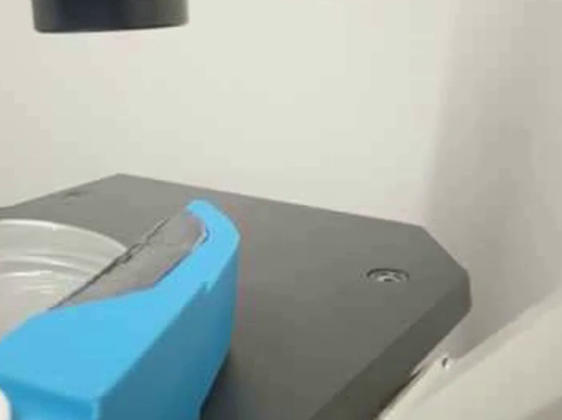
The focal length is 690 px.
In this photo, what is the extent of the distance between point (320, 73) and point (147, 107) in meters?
0.154

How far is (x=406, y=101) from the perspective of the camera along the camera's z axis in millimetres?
560

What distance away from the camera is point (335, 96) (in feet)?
1.883

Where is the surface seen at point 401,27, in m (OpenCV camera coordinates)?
(0.092, -0.140, 0.539)

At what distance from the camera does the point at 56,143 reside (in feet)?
2.008

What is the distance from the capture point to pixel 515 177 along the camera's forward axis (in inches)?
21.69

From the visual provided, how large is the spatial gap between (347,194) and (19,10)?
32.2 cm

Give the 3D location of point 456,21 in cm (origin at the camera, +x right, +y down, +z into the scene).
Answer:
(12.8, -14.0, 52.5)

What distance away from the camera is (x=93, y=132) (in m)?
0.608

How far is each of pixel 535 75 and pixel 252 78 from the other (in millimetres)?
213

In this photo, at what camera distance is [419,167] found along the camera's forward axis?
57.3 cm

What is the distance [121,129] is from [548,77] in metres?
0.343

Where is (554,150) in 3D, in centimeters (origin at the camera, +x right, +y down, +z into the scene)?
(19.8, -4.5, 53.5)

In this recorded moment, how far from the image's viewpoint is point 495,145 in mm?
547

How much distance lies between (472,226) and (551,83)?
0.125 metres

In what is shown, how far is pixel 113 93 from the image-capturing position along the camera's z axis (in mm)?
592

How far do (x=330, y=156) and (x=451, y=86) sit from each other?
111mm

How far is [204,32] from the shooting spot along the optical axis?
568 millimetres
